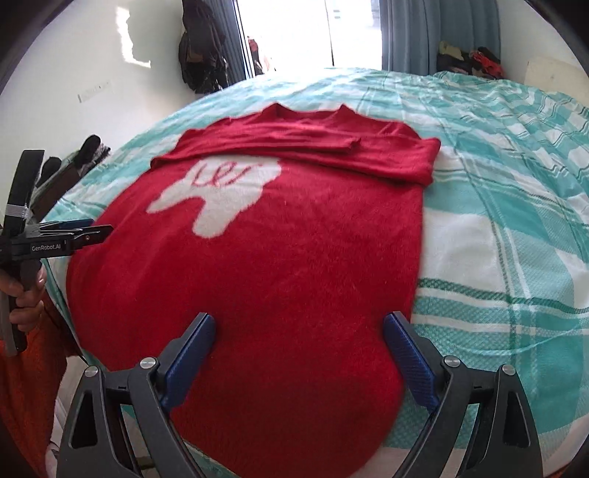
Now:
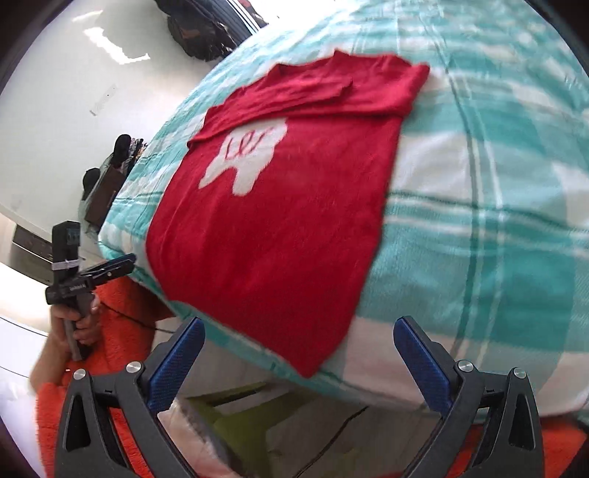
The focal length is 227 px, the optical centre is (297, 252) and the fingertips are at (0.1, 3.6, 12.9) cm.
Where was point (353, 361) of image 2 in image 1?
out of view
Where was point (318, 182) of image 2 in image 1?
[328, 244]
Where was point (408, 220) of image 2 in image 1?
[449, 316]
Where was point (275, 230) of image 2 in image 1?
[258, 302]
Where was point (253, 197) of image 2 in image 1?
[224, 243]
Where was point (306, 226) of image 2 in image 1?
[313, 306]
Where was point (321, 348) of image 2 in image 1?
out of view
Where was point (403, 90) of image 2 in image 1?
[422, 160]
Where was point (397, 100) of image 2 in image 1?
[417, 168]
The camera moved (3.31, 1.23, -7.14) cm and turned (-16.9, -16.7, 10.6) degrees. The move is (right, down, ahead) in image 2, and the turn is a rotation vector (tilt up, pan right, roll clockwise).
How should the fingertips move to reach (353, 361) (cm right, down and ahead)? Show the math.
Match in image 1: out of view, so can't triangulate
Estimated depth ≈ 15.2 cm
Right of the camera ≈ 4.1 cm
Down from the camera ≈ 8.1 cm
From the fingertips = (right, down, depth) - fingertips = (4.1, 8.1, 15.2) - (0.1, 3.6, 12.9) = (4.0, 4.5, 2.3) cm
Would the fingertips close on that exact spot? no
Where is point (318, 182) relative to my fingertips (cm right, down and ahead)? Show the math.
Match in image 1: (328, 244)
Lens distortion: small
With the camera's turn undone = (328, 244) rotated by (16.9, 16.7, -10.6) degrees = (396, 157)
Shift in x = 396 - 318 = 78 px
Pixels from centre = 396 - 297 = 99 px
Depth = (focal length * move right - pixels from centre * move ahead) / shift = (227 * 3.31 - 99 * (-7.14)) / 78 = (751.37 - (-706.86)) / 78 = 1458.23 / 78 = 18.7 cm
Right of the camera ≈ 1.7 cm
Down from the camera ≈ -6.0 cm
From the fingertips = (right, down, depth) - fingertips = (1.7, -6.0, 18.7) - (0.1, 3.6, 12.9) = (1.6, -9.6, 5.8) cm
Would the fingertips close on that exact spot? no
